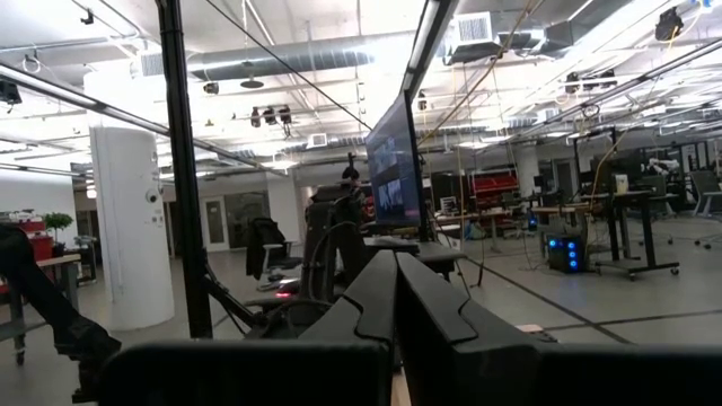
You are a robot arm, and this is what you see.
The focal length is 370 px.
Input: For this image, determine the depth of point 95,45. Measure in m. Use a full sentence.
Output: From the lens, point 95,45 is about 3.40 metres away.
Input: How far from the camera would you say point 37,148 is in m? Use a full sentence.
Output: The distance from the camera to point 37,148 is 4.80 metres.
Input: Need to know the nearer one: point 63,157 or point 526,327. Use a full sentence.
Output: Of point 63,157 and point 526,327, the one in front from the camera's view is point 526,327.
